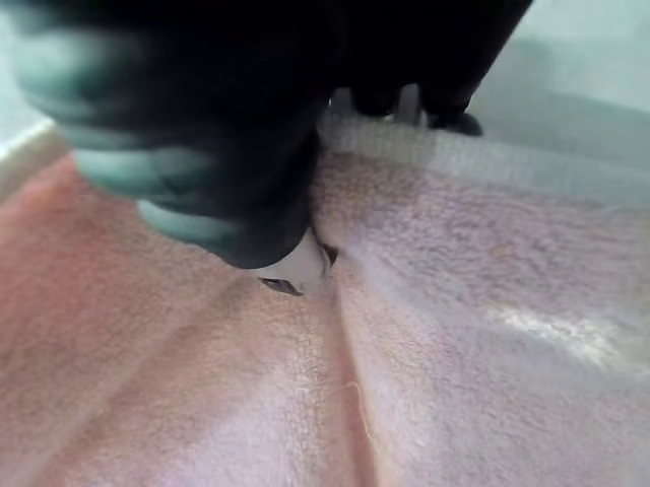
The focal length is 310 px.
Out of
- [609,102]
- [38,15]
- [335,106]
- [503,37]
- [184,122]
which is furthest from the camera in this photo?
[609,102]

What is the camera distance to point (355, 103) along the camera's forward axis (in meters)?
0.111

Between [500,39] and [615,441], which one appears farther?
[615,441]

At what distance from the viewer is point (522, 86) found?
16.1 cm

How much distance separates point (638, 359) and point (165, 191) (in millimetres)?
176

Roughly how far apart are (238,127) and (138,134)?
0.68 inches

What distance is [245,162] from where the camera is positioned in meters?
0.065

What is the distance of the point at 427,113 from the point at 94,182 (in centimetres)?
10.5

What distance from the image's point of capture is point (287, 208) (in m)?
0.087

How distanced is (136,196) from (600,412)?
183 millimetres

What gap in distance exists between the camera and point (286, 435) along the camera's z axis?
0.118m

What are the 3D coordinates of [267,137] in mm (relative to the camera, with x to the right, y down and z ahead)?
(-10, -24, 64)

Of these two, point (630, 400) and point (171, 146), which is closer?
point (171, 146)

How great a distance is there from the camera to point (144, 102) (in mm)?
49

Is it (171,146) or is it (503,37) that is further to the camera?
(503,37)

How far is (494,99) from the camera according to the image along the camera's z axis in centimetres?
16.2

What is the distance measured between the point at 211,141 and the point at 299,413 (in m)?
0.104

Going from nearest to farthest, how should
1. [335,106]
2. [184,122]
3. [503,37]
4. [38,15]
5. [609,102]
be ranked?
[38,15] → [184,122] → [503,37] → [335,106] → [609,102]

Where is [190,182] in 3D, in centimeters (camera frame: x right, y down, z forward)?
(-2.7, -1.5, 6.4)

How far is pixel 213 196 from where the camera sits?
0.228 ft

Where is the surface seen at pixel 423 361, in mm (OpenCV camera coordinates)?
(38, 39, 111)

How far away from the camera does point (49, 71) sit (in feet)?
0.144
